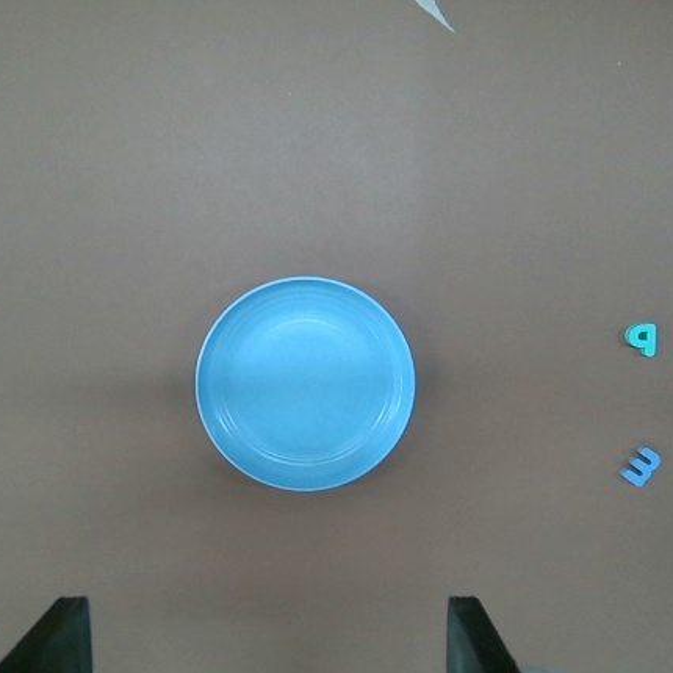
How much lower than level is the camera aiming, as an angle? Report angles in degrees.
82

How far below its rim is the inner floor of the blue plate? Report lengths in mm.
17

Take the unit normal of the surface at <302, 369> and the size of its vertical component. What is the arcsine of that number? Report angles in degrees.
88

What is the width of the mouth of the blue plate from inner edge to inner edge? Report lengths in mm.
185

